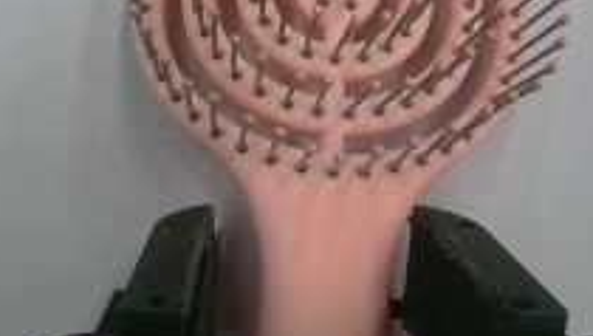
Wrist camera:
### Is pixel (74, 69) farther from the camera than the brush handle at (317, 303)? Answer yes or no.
Yes

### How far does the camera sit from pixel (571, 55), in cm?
About 12.8 centimeters

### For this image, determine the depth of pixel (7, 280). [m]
About 0.111 meters

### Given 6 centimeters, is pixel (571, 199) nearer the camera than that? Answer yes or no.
No

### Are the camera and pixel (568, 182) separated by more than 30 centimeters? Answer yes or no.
No

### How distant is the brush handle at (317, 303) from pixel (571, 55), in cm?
About 7.8 centimeters

